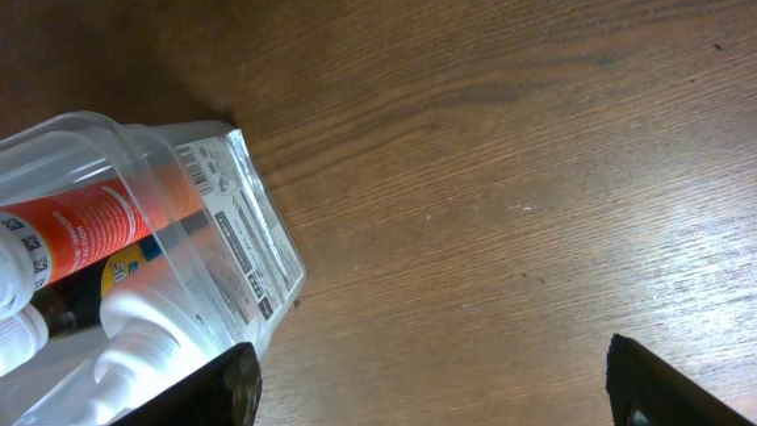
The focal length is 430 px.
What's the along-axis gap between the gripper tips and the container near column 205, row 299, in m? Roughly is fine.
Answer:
0.07 m
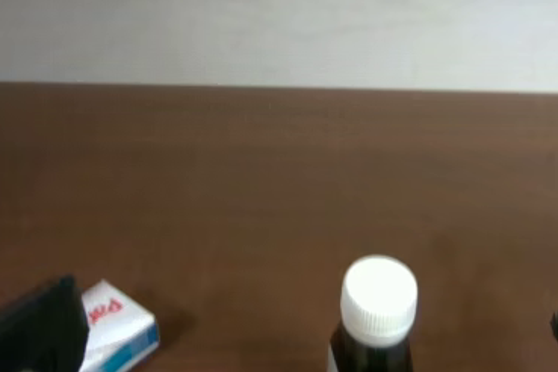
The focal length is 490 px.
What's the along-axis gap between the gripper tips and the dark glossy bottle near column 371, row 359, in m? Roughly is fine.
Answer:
0.06 m
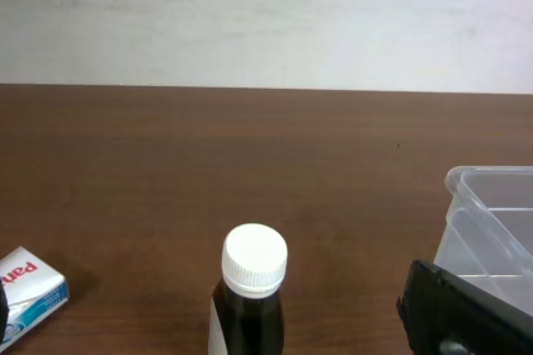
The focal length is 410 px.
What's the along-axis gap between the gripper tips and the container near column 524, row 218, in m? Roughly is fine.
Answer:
0.17 m
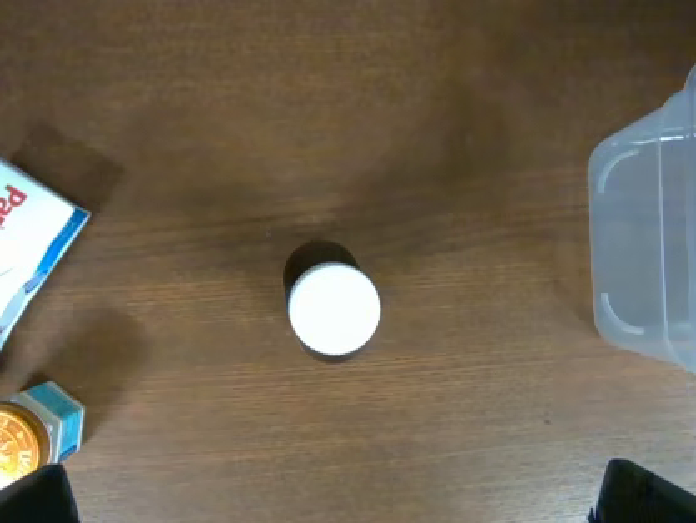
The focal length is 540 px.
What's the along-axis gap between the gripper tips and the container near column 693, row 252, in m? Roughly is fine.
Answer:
0.12 m
